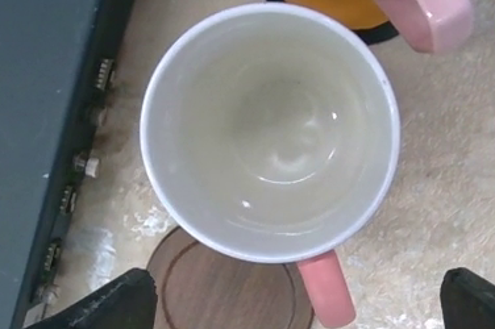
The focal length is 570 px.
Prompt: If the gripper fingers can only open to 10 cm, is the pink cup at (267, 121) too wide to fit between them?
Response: no

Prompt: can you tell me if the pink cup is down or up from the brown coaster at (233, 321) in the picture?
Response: up

